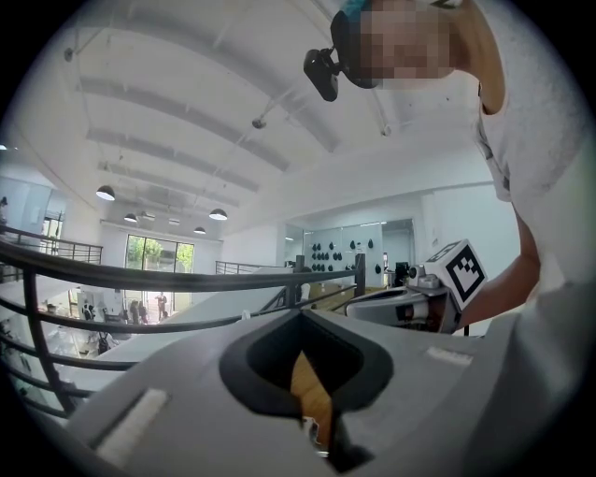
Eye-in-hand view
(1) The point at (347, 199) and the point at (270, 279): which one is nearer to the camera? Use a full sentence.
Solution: Of the point at (270, 279) and the point at (347, 199), the one nearer the lens is the point at (270, 279).
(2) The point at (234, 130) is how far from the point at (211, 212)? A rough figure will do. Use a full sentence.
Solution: Between the point at (211, 212) and the point at (234, 130), the distance is 2.1 metres.
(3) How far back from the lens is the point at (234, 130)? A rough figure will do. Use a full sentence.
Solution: The point at (234, 130) appears at a camera distance of 2.5 metres.
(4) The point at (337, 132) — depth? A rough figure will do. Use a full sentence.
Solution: Seen from the camera, the point at (337, 132) lies at a depth of 2.4 metres.
